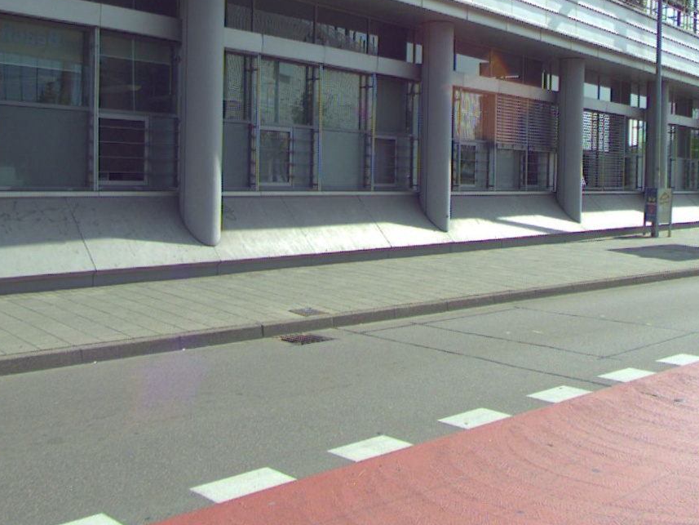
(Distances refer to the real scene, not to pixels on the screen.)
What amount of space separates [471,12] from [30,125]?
883 cm

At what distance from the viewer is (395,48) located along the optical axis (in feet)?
51.6

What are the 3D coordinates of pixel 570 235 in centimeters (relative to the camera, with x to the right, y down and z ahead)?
(519, -65, 1985)

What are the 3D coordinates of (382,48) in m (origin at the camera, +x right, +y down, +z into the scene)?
(0.61, -3.92, 15.28)

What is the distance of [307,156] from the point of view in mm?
14003

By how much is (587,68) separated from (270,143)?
10200 mm

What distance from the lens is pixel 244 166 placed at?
42.1 ft

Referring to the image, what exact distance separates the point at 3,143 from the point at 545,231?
493 inches

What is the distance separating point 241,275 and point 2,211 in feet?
10.9

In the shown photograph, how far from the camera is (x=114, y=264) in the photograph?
393 inches

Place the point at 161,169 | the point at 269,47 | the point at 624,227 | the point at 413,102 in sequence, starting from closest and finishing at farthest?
the point at 161,169 < the point at 269,47 < the point at 413,102 < the point at 624,227

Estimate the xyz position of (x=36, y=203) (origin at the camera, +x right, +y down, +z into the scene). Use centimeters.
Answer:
(-393, -70, 982)

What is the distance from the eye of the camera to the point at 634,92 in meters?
24.8

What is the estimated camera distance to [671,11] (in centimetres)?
2348

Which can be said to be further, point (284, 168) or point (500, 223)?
point (500, 223)

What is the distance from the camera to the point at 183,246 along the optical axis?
36.0 feet

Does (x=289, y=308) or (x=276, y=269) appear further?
(x=276, y=269)

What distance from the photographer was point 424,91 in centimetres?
1580

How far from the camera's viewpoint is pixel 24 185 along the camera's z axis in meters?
10.00

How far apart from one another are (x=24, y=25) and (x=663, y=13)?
17560mm

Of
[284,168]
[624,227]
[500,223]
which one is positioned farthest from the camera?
[624,227]

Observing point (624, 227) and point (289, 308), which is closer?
point (289, 308)

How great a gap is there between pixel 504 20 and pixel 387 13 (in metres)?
2.65
